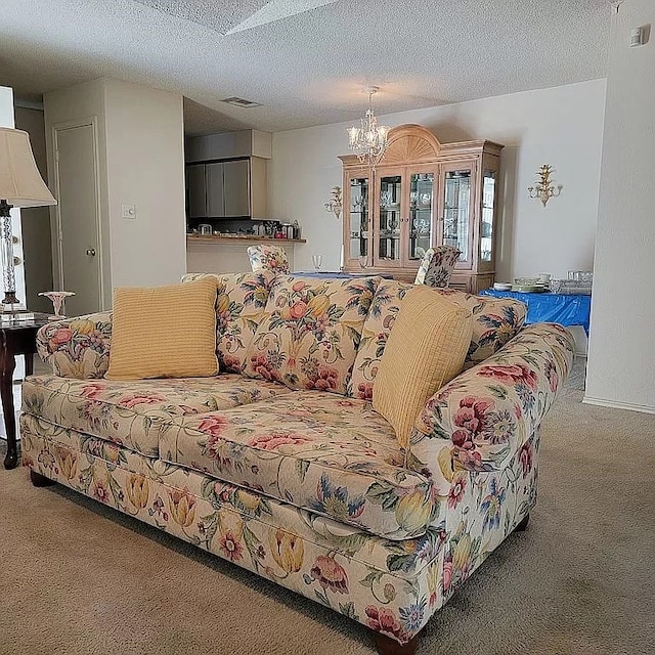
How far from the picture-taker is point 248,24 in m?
3.83

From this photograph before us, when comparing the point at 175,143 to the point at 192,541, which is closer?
the point at 192,541

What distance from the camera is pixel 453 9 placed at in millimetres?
3559

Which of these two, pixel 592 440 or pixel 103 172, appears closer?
pixel 592 440

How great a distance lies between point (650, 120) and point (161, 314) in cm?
282

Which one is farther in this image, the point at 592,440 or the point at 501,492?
the point at 592,440

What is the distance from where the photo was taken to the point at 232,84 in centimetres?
523

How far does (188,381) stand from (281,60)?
3.07m

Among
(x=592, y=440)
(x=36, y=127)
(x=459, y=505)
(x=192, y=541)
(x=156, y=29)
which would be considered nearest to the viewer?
(x=459, y=505)

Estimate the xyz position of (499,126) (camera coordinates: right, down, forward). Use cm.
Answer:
(158, -184, 566)

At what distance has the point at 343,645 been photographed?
1.50m

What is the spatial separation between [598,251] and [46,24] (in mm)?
3623

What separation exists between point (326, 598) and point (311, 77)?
4406mm

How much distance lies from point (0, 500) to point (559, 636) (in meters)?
1.94

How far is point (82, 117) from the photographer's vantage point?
5277 mm

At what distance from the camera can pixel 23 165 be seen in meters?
2.69

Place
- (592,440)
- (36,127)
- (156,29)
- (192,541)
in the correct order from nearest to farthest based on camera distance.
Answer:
(192,541) < (592,440) < (156,29) < (36,127)

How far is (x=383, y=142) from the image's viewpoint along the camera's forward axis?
18.0 ft

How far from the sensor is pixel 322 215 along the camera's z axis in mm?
7051

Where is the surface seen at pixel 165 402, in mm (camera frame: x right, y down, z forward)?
(-536, 249, 2047)

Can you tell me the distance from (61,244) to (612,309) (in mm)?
4630

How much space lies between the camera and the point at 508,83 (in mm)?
5203

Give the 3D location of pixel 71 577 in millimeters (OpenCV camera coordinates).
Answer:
(-738, 720, 1783)
